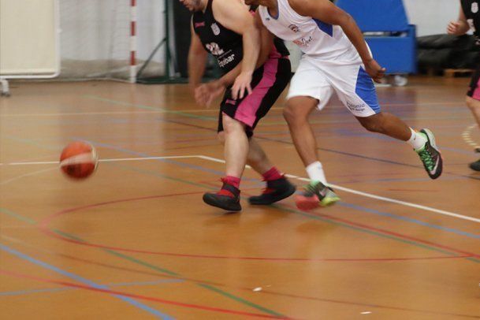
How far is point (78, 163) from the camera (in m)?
11.326
